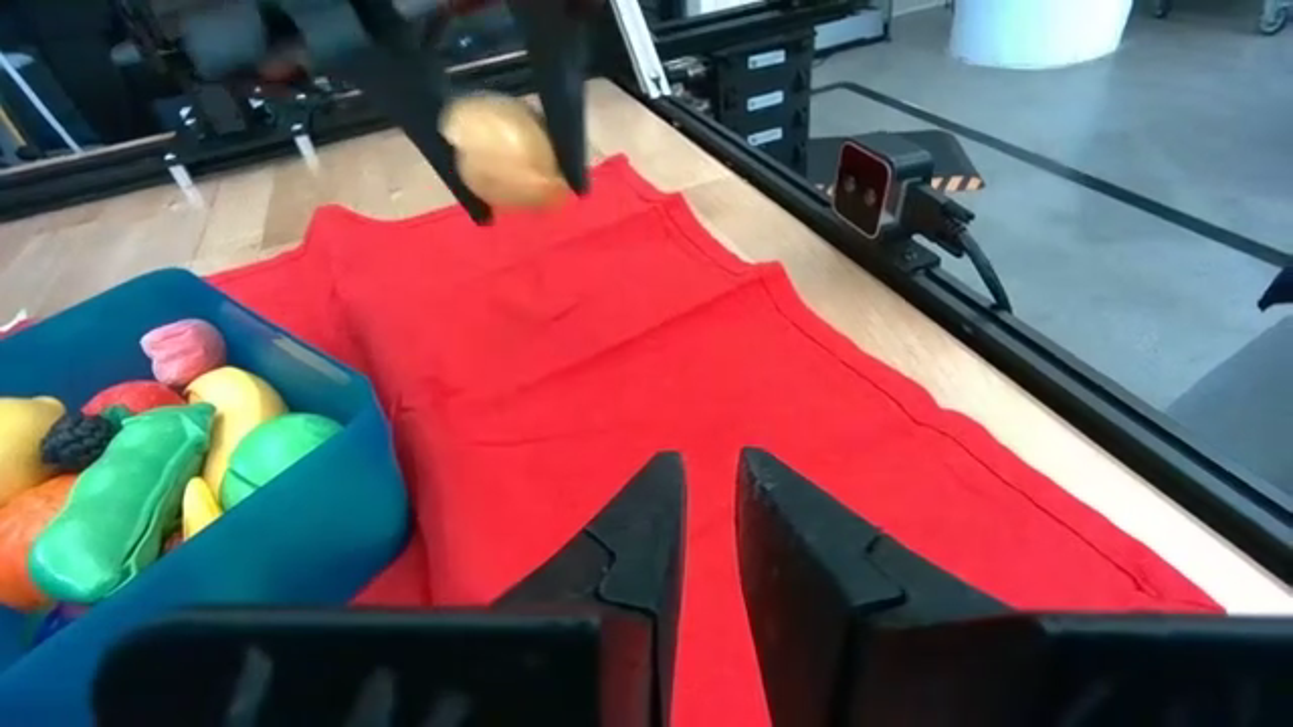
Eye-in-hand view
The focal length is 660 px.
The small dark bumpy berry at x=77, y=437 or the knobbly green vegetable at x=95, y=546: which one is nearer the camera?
The knobbly green vegetable.
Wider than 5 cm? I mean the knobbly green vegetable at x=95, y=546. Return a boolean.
False
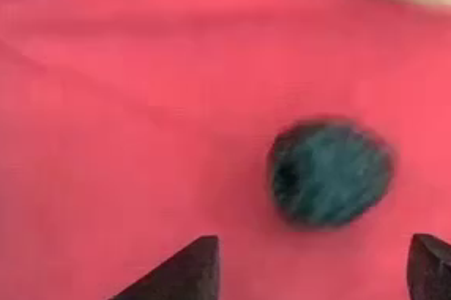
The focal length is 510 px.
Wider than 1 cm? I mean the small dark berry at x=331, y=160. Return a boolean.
True
